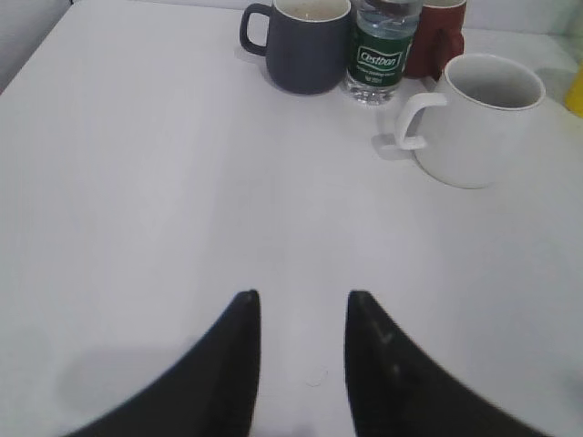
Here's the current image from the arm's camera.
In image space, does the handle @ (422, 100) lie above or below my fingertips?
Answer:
Above.
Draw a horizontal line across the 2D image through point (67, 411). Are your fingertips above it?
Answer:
Yes.
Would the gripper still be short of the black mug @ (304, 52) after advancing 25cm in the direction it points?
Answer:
Yes.
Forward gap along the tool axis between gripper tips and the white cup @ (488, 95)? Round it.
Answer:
13in.
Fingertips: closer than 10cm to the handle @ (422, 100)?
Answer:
No.
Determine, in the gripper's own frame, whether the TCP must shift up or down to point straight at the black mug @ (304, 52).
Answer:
Up.
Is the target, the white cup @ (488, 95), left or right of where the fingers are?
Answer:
Right.
